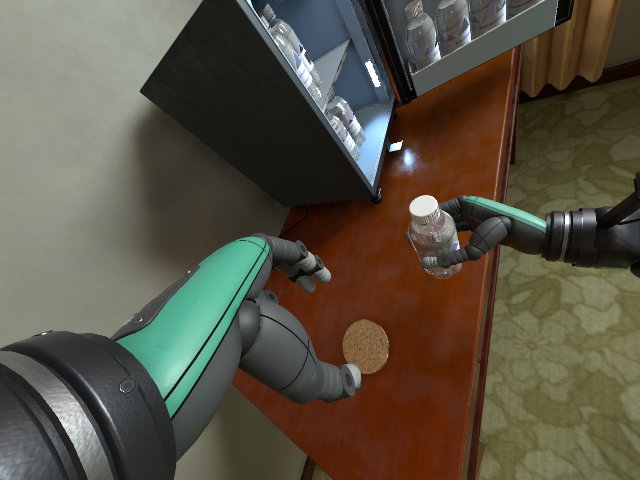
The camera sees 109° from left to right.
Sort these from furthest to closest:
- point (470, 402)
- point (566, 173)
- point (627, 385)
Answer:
1. point (566, 173)
2. point (627, 385)
3. point (470, 402)

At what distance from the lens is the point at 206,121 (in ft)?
1.634

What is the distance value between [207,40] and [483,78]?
25.51 inches

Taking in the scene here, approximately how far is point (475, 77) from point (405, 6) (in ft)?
0.854

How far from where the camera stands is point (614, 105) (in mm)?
1050

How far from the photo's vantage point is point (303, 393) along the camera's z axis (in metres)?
0.106

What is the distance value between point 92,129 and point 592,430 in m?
1.564

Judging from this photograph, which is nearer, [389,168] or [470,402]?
[470,402]

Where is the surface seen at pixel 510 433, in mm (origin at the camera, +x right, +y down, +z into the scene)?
(665, 675, 801)

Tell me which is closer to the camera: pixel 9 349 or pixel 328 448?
pixel 9 349

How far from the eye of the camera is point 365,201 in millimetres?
635

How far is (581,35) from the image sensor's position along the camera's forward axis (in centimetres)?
96.4

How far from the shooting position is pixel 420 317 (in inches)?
16.91

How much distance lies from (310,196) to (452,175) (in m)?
0.360

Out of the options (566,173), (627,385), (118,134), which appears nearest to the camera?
(118,134)

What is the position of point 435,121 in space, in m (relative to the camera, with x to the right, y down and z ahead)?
(0.310, -0.319, 0.617)

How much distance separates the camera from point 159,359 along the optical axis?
0.063m

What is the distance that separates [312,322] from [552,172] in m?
1.323

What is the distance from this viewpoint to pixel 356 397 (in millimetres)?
432

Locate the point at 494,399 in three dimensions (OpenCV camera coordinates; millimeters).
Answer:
(653, 597, 859)

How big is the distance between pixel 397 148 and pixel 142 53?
65.1cm

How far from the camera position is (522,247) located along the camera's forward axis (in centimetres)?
27.9

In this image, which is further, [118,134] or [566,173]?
[566,173]
